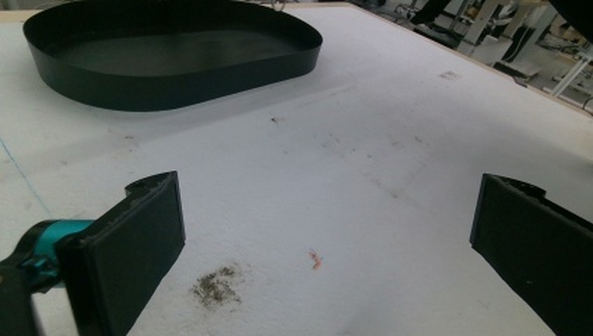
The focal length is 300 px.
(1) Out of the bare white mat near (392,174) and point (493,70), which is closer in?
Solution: The bare white mat near (392,174).
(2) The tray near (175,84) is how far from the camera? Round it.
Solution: 24 centimetres.
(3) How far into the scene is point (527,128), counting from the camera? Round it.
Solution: 43 centimetres.
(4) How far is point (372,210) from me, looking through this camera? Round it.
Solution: 22 centimetres.
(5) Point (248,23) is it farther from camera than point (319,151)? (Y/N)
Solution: Y.
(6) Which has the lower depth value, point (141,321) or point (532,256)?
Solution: Point (532,256).
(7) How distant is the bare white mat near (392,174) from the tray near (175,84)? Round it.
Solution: 19 centimetres.
